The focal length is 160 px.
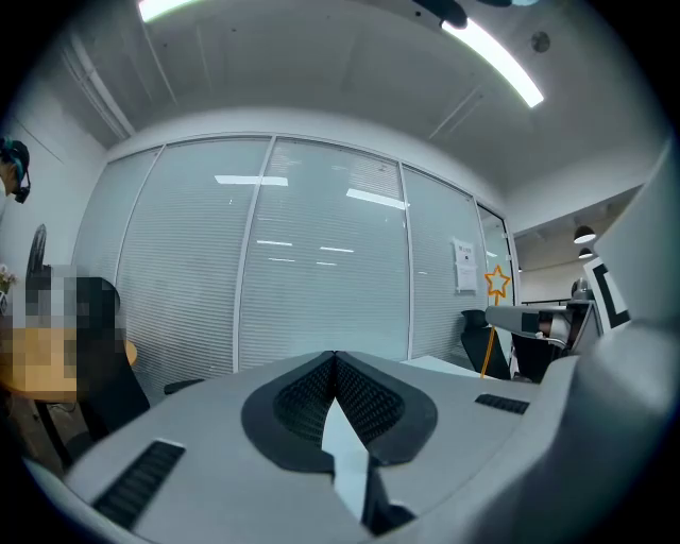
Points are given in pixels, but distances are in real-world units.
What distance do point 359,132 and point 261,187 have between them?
1.095 meters

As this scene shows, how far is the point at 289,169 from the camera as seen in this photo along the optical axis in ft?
3.379

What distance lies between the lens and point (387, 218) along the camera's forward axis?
45.11 inches

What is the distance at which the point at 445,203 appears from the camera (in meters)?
1.370

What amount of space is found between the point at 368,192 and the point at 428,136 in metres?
1.508

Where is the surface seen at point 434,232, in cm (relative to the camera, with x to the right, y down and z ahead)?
(82.4, -34.5, 125.4)

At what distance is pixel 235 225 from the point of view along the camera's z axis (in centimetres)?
88.8

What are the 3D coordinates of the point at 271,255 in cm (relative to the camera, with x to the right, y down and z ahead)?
(-40.6, -9.7, 91.6)

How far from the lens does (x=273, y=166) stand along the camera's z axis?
1006mm

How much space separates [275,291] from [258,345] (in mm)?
335

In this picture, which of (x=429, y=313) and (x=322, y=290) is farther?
(x=429, y=313)

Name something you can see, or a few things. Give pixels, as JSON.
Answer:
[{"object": "star stick", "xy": [496, 284]}]

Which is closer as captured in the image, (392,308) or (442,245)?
(392,308)

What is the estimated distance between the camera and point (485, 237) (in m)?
1.495

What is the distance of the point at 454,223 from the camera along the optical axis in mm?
1351

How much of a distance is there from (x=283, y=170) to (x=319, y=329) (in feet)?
3.694

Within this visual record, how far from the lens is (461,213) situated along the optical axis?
142.0 centimetres
